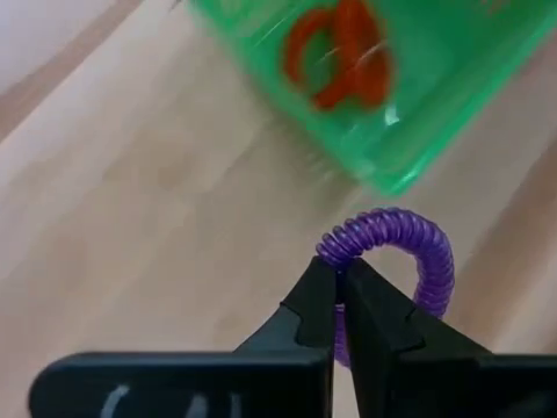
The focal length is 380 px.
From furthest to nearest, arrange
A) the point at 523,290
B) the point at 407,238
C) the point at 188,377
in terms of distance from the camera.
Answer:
the point at 523,290 → the point at 407,238 → the point at 188,377

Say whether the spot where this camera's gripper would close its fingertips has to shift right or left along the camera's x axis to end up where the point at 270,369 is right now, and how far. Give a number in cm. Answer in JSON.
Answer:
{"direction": "left", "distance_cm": 2.0}

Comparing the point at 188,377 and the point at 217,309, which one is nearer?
the point at 188,377

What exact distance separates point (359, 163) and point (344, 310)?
0.261 feet

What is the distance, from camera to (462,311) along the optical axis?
0.209 metres

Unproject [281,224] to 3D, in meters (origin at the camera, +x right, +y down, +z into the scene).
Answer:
(0.002, 0.008, 0.203)

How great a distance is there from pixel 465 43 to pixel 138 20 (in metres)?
0.185

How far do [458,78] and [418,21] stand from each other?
0.142 ft

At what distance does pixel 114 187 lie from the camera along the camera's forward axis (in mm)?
197

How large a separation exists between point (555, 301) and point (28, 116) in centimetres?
31.1

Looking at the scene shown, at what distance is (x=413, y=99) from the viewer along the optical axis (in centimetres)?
21.1

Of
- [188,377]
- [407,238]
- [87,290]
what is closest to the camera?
[188,377]

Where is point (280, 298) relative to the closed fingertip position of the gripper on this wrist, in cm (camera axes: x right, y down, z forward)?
(-1.8, 2.8, 9.3)

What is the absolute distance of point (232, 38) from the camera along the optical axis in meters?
0.175

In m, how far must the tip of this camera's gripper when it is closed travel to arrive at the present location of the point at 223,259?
0.103

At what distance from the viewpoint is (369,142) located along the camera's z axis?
0.678 feet

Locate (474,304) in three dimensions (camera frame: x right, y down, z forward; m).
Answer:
(0.115, 0.056, 0.210)

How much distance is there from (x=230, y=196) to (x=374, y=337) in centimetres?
14.3

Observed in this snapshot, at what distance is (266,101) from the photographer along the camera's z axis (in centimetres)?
20.7

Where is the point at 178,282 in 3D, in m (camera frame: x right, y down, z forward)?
(-0.051, 0.038, 0.197)

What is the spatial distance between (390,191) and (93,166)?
147mm

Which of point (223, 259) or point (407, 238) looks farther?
point (223, 259)

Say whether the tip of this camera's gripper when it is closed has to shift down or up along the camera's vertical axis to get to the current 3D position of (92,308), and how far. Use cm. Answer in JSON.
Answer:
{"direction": "down", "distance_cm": 2.9}

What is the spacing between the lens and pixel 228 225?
20.1 cm

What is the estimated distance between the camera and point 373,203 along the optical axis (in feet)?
0.686

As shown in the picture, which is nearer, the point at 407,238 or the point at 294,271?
the point at 407,238

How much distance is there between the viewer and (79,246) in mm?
194
